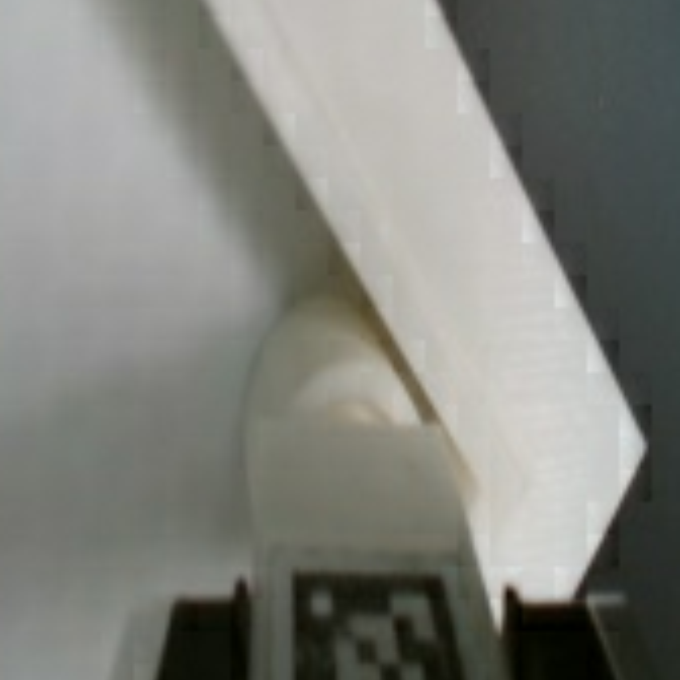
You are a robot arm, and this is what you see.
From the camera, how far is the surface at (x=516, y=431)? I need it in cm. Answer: About 11.9 cm.
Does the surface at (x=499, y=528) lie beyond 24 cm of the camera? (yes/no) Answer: No.
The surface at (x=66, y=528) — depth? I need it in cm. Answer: About 12.9 cm.
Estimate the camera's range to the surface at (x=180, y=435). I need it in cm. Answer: About 13.0 cm.
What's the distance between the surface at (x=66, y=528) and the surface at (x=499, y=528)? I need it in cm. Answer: About 8.5 cm.
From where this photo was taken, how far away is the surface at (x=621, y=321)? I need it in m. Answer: About 0.157 m.
